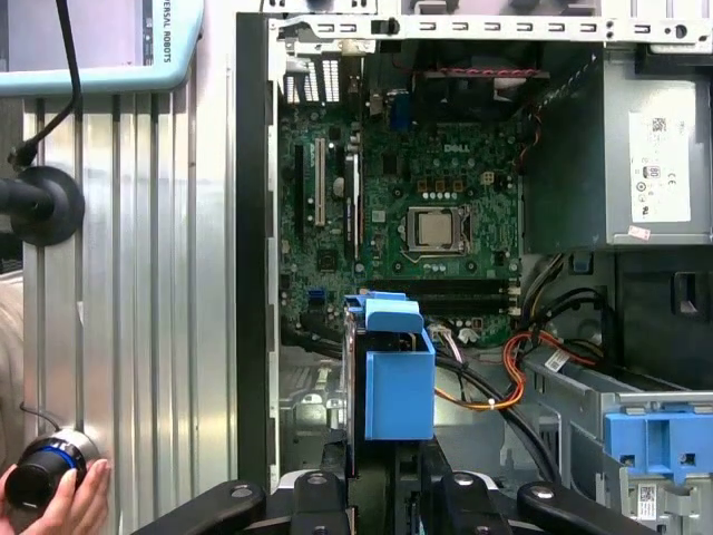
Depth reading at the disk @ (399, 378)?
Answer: 12 cm
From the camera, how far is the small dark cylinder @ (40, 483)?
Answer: 41 cm
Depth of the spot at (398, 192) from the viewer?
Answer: 45 cm
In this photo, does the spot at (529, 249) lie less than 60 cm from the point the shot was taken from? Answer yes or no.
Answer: Yes
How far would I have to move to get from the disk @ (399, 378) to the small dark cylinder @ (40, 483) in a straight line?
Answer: 45 cm
